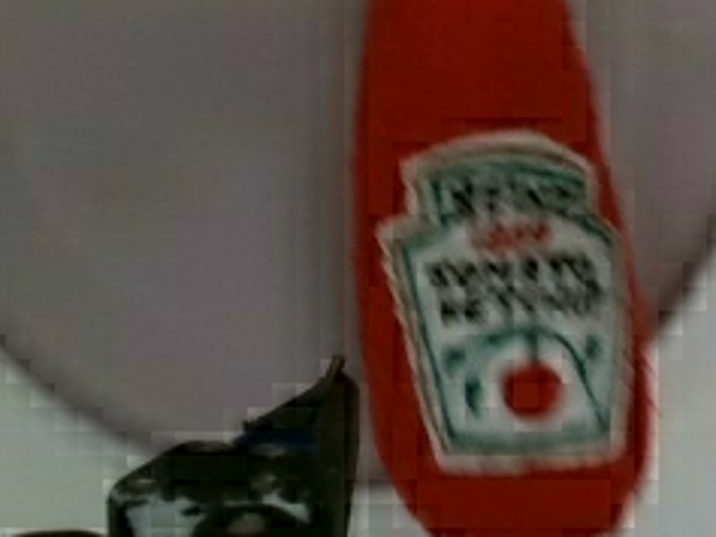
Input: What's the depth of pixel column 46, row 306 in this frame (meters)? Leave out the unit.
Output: 0.256
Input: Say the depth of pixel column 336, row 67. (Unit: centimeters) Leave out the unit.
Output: 25.2
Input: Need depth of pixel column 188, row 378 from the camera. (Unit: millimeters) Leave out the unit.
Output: 256
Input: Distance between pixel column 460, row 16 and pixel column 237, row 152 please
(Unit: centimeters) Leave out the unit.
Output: 7.5
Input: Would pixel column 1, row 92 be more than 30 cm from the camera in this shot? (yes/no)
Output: no
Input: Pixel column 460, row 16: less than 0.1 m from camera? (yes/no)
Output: no
